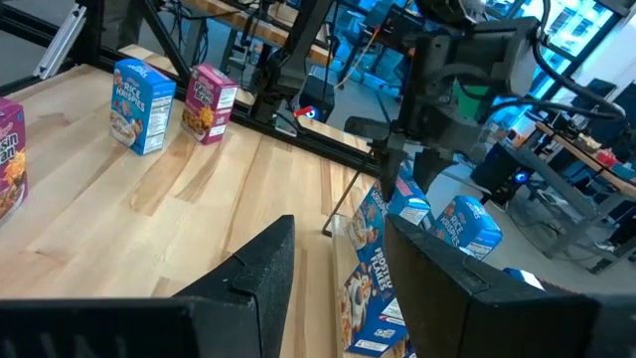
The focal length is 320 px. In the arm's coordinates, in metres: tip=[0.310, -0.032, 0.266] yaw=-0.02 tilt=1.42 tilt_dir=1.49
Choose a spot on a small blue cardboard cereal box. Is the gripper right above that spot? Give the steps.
Small blue cardboard cereal box: at (464, 227)
Spot straight below the gripper: below the image
Offset right in the image: about 0.253 m
Offset up in the image: about 0.255 m
Image right, in the arm's axes = (cos(yaw), sin(yaw)) = (cos(-0.02), sin(-0.02)) = (1.000, -0.020)
Image up, in the arm's axes = (-sin(yaw), cos(yaw)) = (0.020, 1.000)
Move = offset right * image right + offset up * image up = 0.253 * (1.000, -0.020) + 0.255 * (0.020, 1.000) = (0.258, 0.250) m
Goal = tip + move = (0.310, -0.032) + (0.258, 0.250) = (0.568, 0.218) m
Distance to move = sqrt(0.258^2 + 0.250^2) = 0.359 m
Lined up (within 0.02 m)? 0.359 >= 0.02, so no
